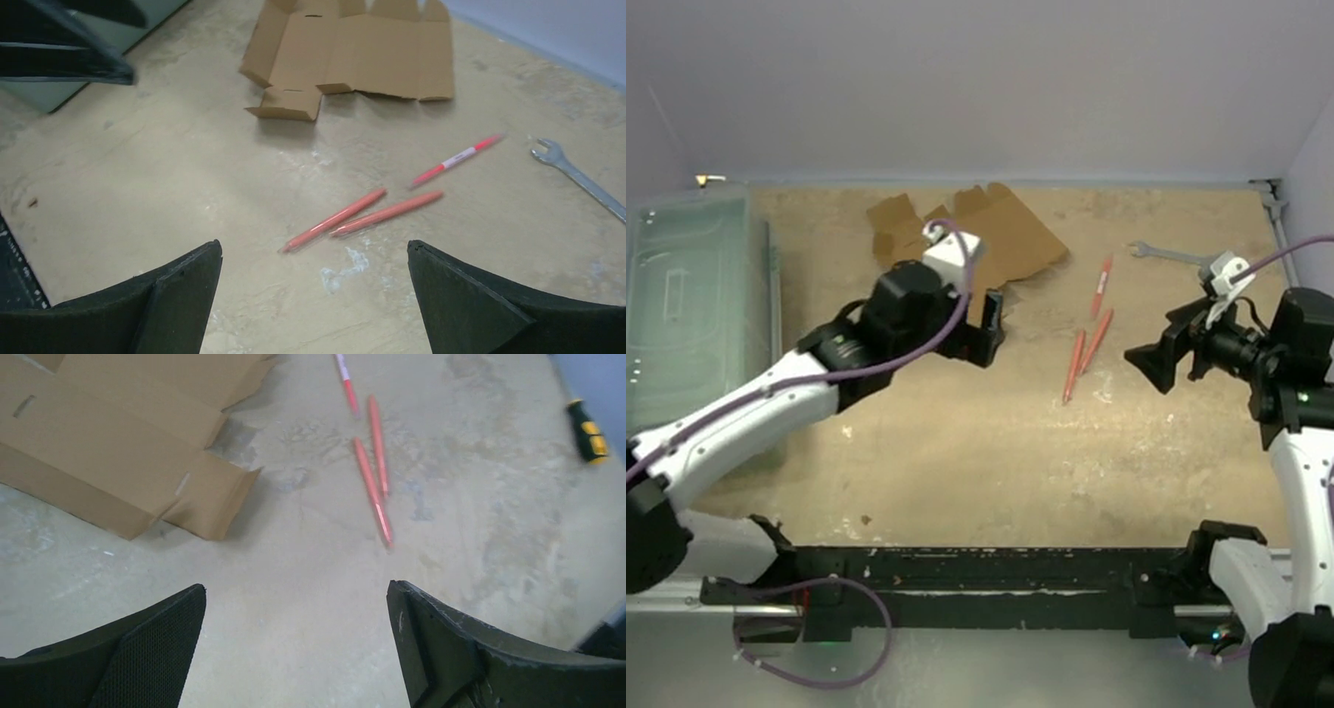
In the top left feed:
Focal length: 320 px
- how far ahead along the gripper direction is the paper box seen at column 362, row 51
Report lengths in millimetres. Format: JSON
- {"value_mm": 423}
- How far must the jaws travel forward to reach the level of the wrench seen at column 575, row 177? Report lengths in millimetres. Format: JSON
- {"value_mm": 182}
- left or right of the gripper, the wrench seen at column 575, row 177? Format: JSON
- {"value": "right"}
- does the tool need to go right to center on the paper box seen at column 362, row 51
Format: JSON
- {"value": true}
